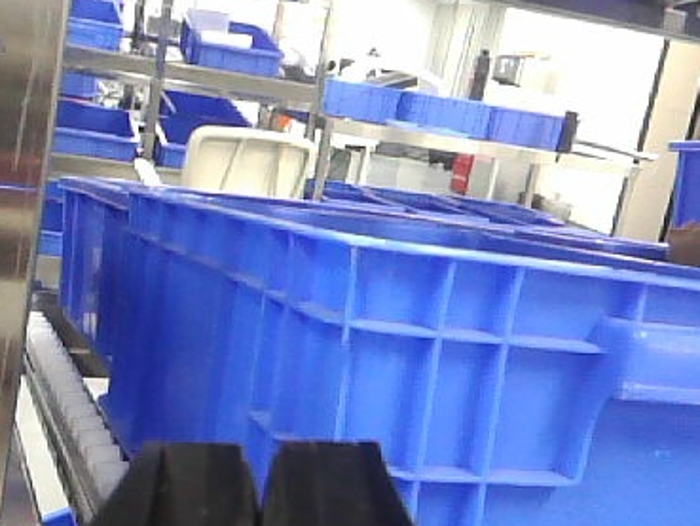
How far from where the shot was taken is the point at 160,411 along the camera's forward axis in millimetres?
513

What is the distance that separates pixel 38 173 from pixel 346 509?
0.224 m

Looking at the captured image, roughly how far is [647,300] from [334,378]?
120mm

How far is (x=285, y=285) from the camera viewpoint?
14.31 inches

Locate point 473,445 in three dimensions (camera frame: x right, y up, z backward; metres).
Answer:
(0.043, -0.064, -0.341)

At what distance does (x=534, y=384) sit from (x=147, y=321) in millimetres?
284

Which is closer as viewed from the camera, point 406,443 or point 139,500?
point 139,500

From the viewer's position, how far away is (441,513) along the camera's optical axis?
1.111ft

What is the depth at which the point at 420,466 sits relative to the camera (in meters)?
0.328

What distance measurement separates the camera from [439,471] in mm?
333

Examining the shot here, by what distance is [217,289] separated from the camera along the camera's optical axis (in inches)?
17.23

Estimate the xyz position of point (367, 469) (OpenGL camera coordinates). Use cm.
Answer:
(0.2, -2.2, -10.3)

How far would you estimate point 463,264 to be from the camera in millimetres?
327

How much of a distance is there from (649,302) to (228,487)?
0.283 m

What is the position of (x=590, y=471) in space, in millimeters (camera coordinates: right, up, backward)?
(88, -77, -362)

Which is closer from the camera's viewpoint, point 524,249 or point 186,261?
point 186,261

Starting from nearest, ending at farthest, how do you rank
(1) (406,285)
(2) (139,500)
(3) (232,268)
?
1. (2) (139,500)
2. (1) (406,285)
3. (3) (232,268)

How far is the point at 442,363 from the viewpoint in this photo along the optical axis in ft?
1.086

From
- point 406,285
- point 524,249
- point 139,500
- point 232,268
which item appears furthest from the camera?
point 524,249

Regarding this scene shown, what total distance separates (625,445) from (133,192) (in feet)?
1.219

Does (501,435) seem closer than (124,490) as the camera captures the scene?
No

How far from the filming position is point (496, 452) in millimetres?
346
